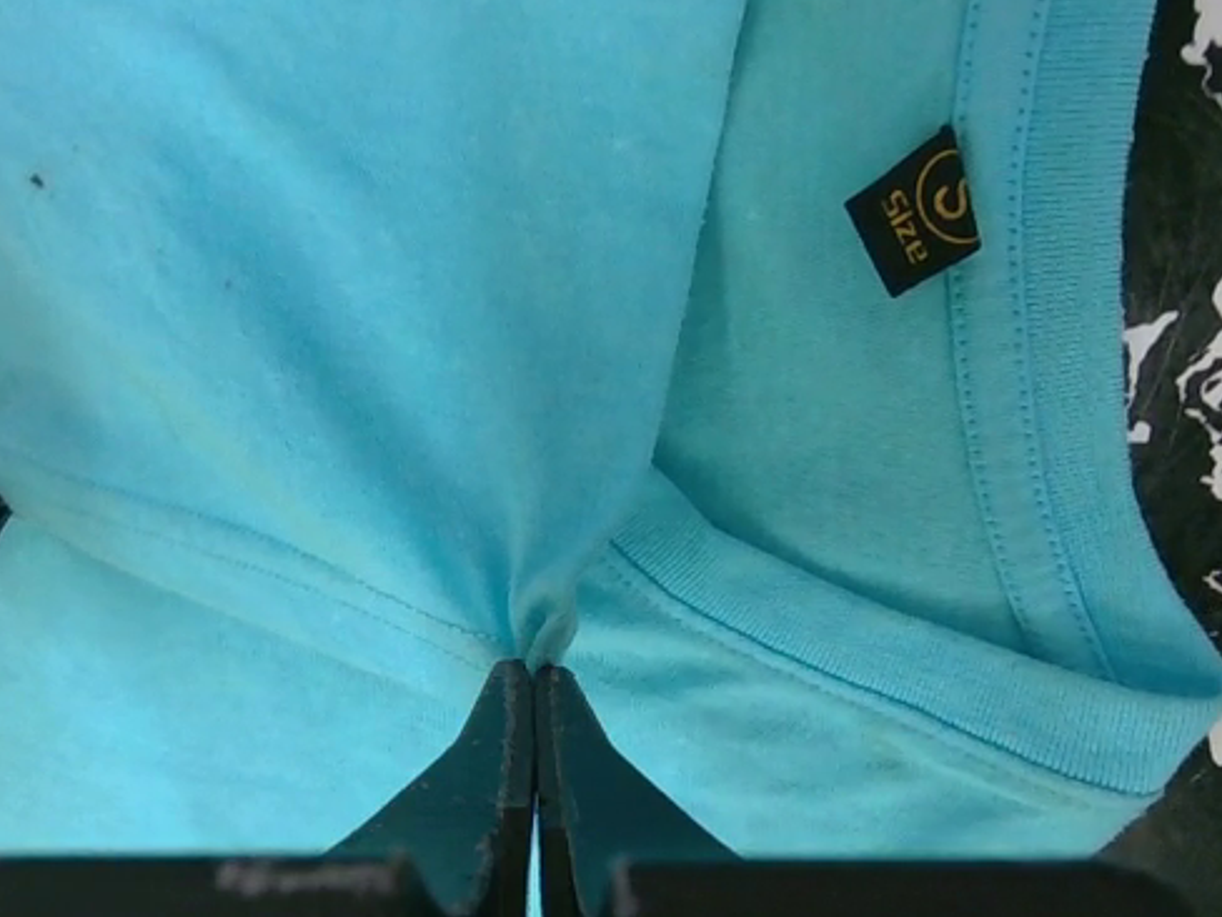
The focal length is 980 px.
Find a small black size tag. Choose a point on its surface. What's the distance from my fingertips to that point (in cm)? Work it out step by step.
Where the fingertips would meet: at (534, 690), depth ≈ 14.9 cm
Small black size tag: at (912, 214), depth ≈ 14.1 cm
Ahead = object depth - fingertip depth = 14.1 - 14.9 = -0.8 cm
Right of the fingertips ≈ 5.5 cm
Down from the fingertips ≈ -7.0 cm
Straight-line distance = √(ahead² + right² + down²) = √((-0.8)² + 5.5² + (-7.0)²) = 8.9 cm
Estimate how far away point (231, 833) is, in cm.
24.3
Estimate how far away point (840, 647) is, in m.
0.167
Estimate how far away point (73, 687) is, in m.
0.244
